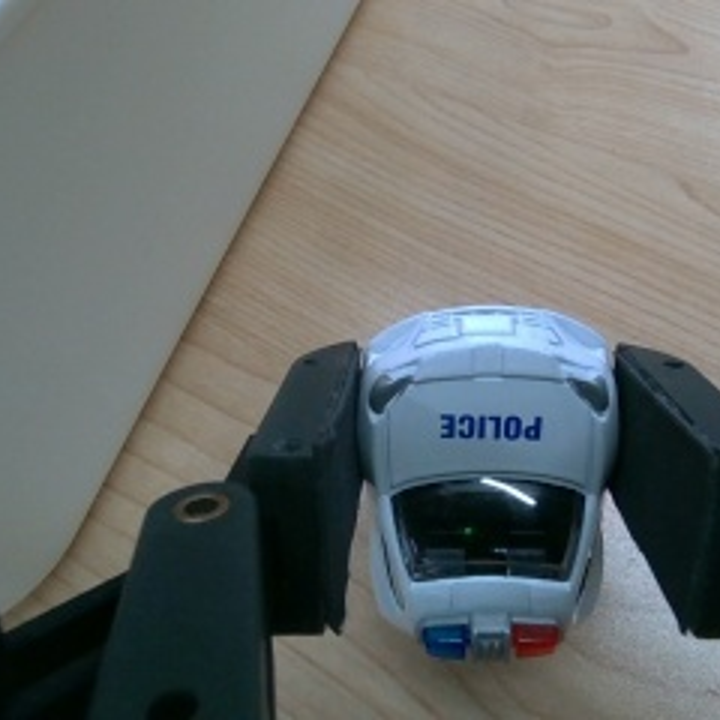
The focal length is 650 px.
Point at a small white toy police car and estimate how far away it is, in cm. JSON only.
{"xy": [487, 412], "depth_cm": 9.0}
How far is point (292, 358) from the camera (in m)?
0.16
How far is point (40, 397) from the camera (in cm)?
12.1
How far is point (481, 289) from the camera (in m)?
0.17
